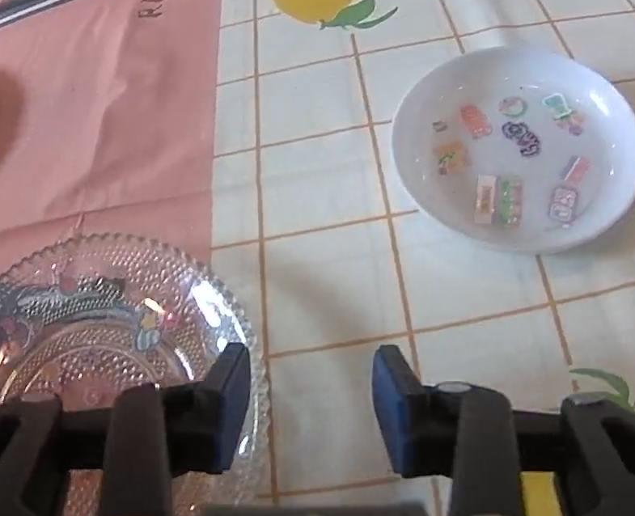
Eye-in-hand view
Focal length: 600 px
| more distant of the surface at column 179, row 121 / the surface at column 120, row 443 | the surface at column 179, row 121 |
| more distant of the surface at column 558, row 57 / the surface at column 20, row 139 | the surface at column 20, row 139 |
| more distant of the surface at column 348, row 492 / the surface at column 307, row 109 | the surface at column 307, row 109 |
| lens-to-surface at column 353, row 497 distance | 17.6 cm |
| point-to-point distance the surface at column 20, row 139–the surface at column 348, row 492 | 25.0 cm |
